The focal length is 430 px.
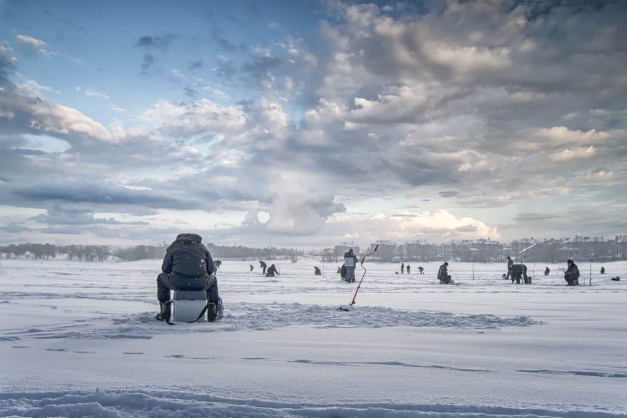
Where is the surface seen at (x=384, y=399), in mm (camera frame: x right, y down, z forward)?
(582, 1567, 3555)

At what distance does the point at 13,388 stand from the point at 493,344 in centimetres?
556

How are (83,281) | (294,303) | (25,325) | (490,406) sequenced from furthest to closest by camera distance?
1. (83,281)
2. (294,303)
3. (25,325)
4. (490,406)

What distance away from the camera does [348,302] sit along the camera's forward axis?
12.9m

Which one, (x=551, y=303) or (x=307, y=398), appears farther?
(x=551, y=303)

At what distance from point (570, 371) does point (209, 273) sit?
626 cm

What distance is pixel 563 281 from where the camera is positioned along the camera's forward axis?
104 feet

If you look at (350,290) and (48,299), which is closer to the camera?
(48,299)

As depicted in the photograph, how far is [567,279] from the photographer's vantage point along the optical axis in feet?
78.5

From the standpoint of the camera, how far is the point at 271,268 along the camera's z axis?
3594cm

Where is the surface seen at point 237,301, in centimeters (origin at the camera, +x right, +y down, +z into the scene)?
(-233, 284, 1329)

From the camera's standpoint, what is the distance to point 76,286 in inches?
818

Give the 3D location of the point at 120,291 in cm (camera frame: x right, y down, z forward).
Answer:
(-792, 339, 1772)

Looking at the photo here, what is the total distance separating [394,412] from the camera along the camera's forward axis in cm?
328

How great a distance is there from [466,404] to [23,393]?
3696 millimetres

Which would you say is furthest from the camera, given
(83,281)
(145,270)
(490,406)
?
(145,270)

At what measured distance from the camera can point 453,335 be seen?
22.0 ft

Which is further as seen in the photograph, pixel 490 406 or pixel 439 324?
pixel 439 324

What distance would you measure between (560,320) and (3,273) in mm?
40174

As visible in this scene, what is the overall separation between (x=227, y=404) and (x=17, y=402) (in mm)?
1706

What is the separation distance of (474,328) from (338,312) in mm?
3157

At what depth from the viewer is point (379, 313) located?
9.48 metres

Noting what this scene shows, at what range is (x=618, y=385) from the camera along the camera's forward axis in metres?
3.94
